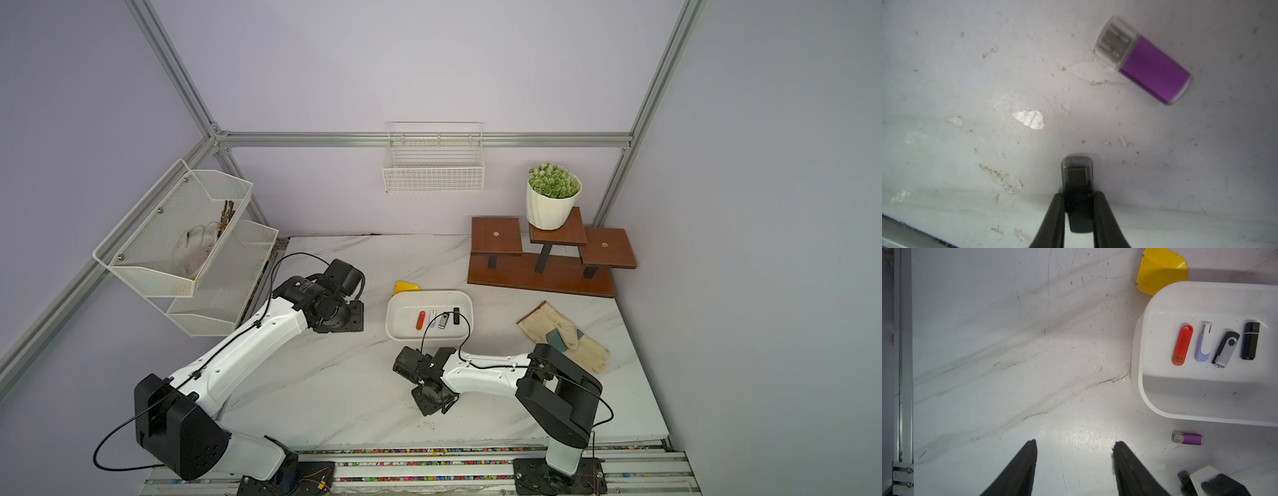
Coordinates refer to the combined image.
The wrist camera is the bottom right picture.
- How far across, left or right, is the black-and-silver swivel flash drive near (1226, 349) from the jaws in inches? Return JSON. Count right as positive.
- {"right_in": 9.6}
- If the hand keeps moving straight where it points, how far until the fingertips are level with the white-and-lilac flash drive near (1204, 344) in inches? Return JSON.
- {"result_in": 6.3}
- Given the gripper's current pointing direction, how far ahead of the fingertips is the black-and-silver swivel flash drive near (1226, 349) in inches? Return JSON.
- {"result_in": 6.1}
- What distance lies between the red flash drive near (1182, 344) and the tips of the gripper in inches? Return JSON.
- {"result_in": 9.5}
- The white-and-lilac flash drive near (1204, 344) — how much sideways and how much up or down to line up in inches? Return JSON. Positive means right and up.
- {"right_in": 8.3, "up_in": 0.8}
